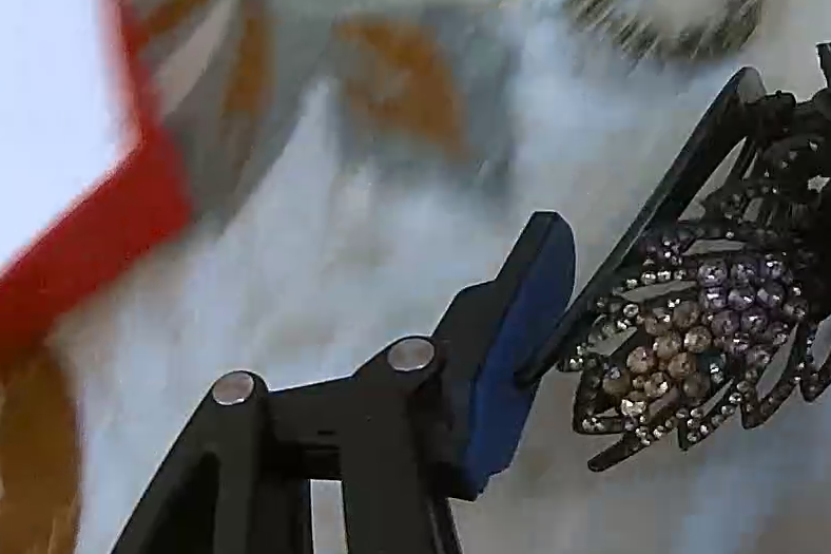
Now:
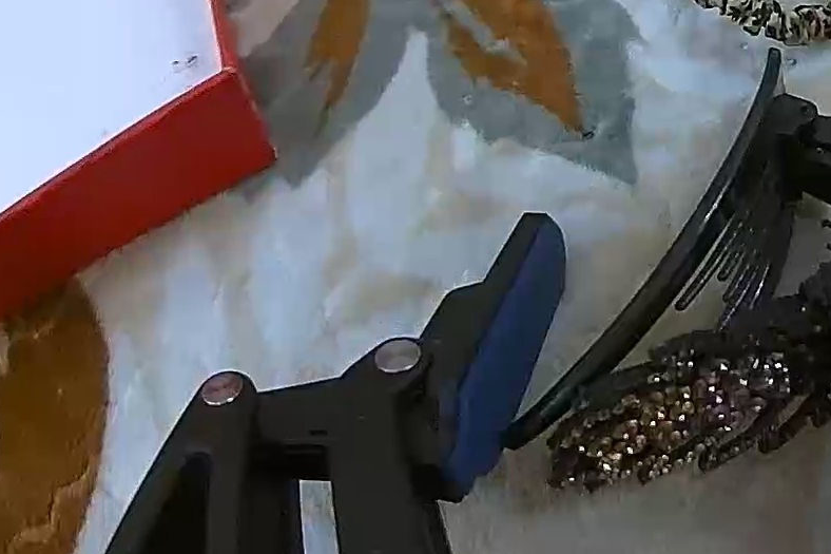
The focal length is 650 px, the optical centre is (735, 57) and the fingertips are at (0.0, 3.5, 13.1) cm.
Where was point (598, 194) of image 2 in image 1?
[484, 236]
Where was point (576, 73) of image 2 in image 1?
[462, 112]
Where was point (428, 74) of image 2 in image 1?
[328, 122]
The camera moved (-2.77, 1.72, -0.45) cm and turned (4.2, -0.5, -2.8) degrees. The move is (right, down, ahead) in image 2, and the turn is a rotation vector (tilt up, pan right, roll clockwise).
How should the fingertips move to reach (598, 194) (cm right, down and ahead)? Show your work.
In image 1: (484, 236)
Lens distortion: too large to triangulate
Estimated depth ≈ 13.3 cm
Right of the camera = (x - centre x) * depth / focal length = (598 - 735) * 13.3 / 650 = -2.8 cm
Down from the camera = (y - centre y) * depth / focal length = (194 - 57) * 13.3 / 650 = 2.8 cm
Offset = (right, down, depth) - fingertips = (-2.8, 2.8, 13.3) - (0.0, 3.5, 13.1) = (-2.8, -0.7, 0.2) cm
Between the fingers? maybe
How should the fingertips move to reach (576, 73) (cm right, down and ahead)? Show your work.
In image 1: (462, 112)
Lens distortion: too large to triangulate
Estimated depth ≈ 15.2 cm
Right of the camera = (x - centre x) * depth / focal length = (576 - 735) * 15.2 / 650 = -3.7 cm
Down from the camera = (y - centre y) * depth / focal length = (73 - 57) * 15.2 / 650 = 0.4 cm
Offset = (right, down, depth) - fingertips = (-3.7, 0.4, 15.2) - (0.0, 3.5, 13.1) = (-3.7, -3.1, 2.1) cm
Between the fingers? no
